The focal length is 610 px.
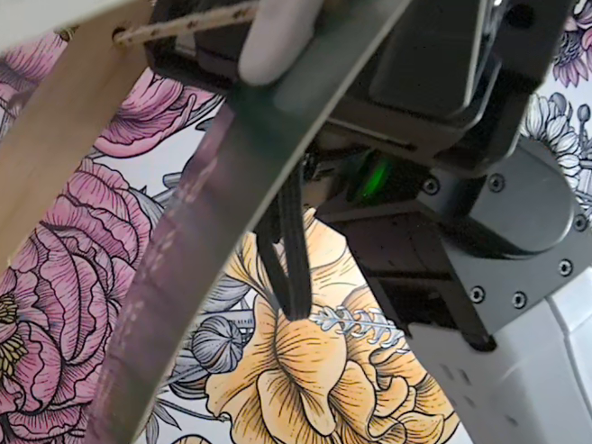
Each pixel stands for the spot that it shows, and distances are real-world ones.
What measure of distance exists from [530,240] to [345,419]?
42.1 centimetres

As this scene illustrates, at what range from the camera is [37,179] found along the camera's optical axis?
8.15 inches

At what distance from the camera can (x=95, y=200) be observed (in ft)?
1.798

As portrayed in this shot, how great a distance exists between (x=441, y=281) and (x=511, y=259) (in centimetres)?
2.4

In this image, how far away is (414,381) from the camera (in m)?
0.680

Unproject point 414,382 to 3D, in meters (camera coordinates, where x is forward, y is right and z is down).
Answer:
(0.680, 0.108, 0.154)

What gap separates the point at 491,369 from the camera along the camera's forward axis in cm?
28.0

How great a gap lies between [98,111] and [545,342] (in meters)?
0.192

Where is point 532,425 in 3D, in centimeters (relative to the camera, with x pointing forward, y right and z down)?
(28.3, 8.7, 7.7)

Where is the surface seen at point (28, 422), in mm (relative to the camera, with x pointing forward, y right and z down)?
(510, -242, 174)

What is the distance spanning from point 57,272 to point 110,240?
0.191 ft

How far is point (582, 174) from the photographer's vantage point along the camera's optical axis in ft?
2.533

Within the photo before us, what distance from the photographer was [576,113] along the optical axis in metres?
0.772

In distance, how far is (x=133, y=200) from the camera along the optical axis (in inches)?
22.21

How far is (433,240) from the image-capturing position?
0.266 m

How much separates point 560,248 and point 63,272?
1.298ft

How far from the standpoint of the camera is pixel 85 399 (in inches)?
21.03
